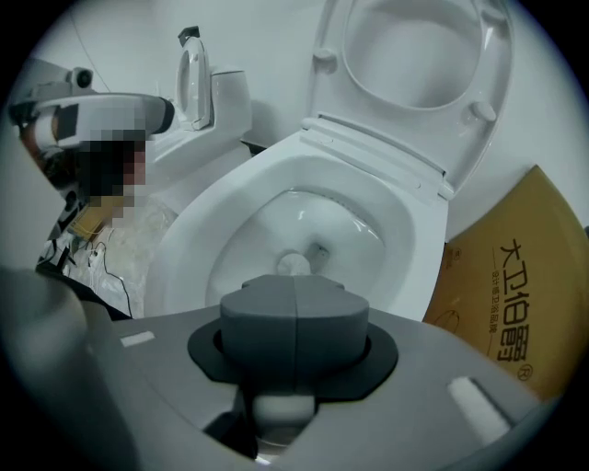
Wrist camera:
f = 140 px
Of point <400, 304> and the bowl at <183, 247>, the more distant from the viewpoint is the bowl at <183, 247>.
Checking point <334, 109> against point <227, 172>, the farther from the camera turns out to be point <227, 172>.
Measured from the camera, point <206, 316> is 71 mm away.
The Euclidean distance from point <234, 182> to the bowl at <183, 247> measures 126 mm.
Checking point <234, 182> against point <269, 196>, the farther from the camera turns out to be point <269, 196>.
